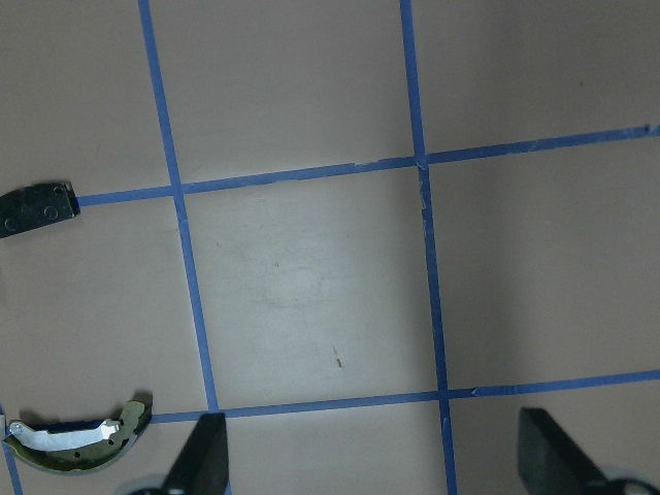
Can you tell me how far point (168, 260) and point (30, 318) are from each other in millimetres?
166

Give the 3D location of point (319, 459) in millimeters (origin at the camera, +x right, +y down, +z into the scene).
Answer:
(-15, 225, 513)

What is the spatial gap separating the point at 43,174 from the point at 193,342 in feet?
0.742

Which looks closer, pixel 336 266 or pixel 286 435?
pixel 336 266

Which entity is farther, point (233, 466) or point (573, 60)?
point (233, 466)

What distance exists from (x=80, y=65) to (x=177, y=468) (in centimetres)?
46.3

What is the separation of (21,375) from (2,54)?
0.332 meters

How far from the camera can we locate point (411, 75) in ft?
1.458

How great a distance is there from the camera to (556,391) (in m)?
0.485

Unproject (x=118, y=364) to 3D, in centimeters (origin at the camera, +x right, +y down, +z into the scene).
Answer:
(-22.8, 12.2, 50.8)

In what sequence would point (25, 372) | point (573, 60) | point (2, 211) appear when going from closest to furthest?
point (573, 60) < point (2, 211) < point (25, 372)

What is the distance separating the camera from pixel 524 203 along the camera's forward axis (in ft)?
1.499

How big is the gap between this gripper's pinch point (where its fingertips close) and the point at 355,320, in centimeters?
32.6

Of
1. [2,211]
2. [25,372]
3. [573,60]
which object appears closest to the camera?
[573,60]

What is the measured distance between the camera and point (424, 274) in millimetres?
474

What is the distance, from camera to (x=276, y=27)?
0.444 meters

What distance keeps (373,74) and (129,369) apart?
39.1 centimetres

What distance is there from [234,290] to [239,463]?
0.634ft

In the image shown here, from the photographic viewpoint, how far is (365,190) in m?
0.464

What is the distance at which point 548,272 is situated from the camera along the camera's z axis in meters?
0.466

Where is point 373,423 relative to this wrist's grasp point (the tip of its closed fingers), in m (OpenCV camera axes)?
(0.031, 0.125, 0.342)

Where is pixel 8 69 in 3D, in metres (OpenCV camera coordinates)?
(-0.316, -0.176, 0.464)

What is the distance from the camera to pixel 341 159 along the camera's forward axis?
0.460 metres

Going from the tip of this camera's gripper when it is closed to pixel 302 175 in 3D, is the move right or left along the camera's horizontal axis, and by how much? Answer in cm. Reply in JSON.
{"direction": "left", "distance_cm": 4.2}

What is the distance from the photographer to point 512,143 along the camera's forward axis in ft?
1.473

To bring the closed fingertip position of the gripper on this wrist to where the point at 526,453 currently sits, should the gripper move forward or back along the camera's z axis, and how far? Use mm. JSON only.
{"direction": "back", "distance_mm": 20}

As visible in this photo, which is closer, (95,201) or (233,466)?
(95,201)
